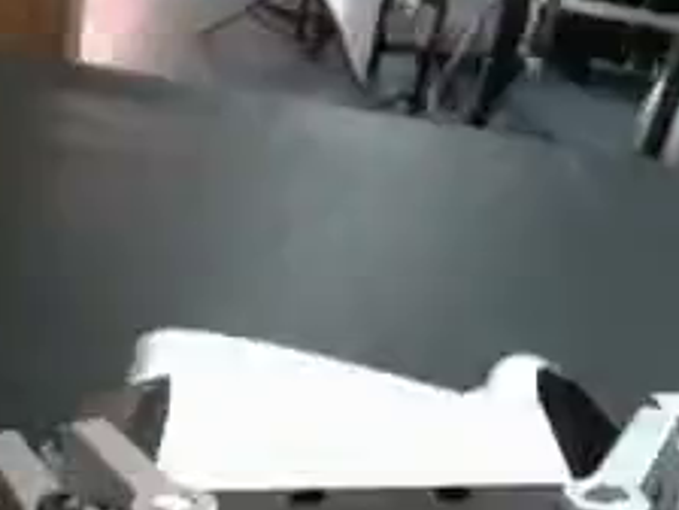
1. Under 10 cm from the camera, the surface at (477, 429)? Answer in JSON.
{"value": false}
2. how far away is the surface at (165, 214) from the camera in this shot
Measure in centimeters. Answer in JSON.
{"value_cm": 45.8}
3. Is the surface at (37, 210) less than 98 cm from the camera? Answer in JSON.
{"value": true}
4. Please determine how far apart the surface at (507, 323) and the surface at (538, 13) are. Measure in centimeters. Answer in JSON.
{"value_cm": 419.4}
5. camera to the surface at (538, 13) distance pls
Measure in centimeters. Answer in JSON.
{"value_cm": 440.4}
